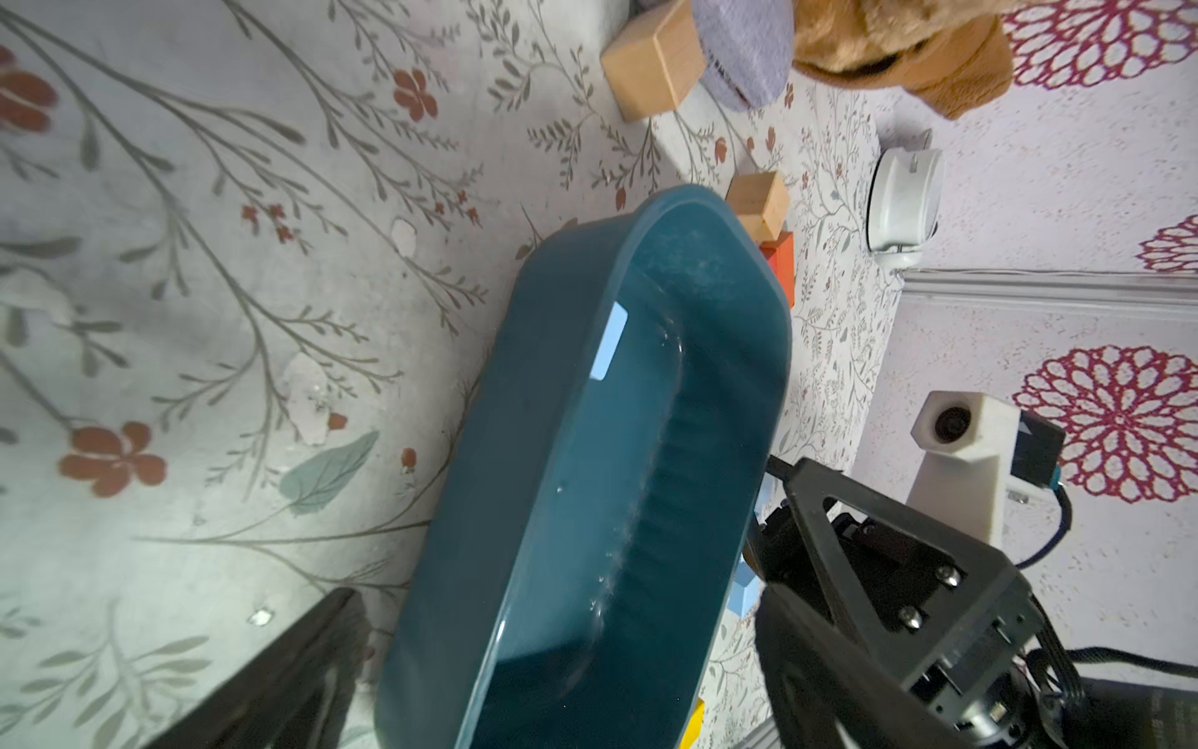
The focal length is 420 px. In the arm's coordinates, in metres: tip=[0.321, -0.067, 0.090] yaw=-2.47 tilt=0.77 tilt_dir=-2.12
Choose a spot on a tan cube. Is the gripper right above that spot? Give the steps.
Tan cube: pixel (655, 63)
Where the gripper would land: (503, 550)
Offset right in the image ≈ 0.103 m
Offset up in the image ≈ 0.148 m
Image right, in the arm's axes = (cos(yaw), sin(yaw)) = (cos(-2.47), sin(-2.47)) = (-0.783, -0.622)
Image up, in the arm's axes = (-sin(yaw), cos(yaw)) = (0.622, -0.783)
Move = offset right × image right + offset up × image up = 0.103 × (-0.783, -0.622) + 0.148 × (0.622, -0.783) = (0.011, -0.180) m
Target = tip + move = (0.321, -0.067) + (0.011, -0.180) = (0.332, -0.247) m
Distance to move = √(0.011² + (-0.180)²) = 0.180 m
Lined up (within 0.02 m)? 0.180 ≥ 0.02, so no
